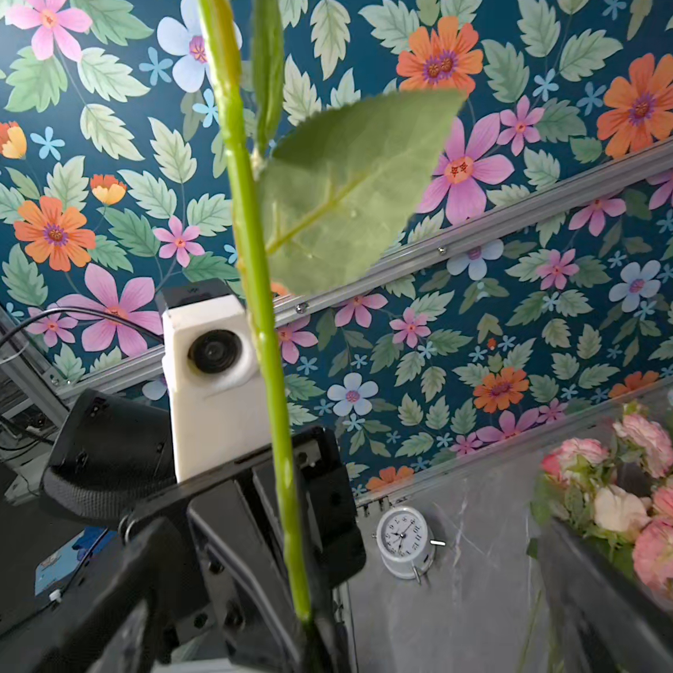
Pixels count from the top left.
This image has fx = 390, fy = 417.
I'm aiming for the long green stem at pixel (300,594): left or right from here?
To bring the tool in line with the long green stem at pixel (300,594), nudge it left.
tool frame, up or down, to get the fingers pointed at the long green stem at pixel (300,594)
For pointing at the long green stem at pixel (300,594), the required vertical shift in the tool frame is down.
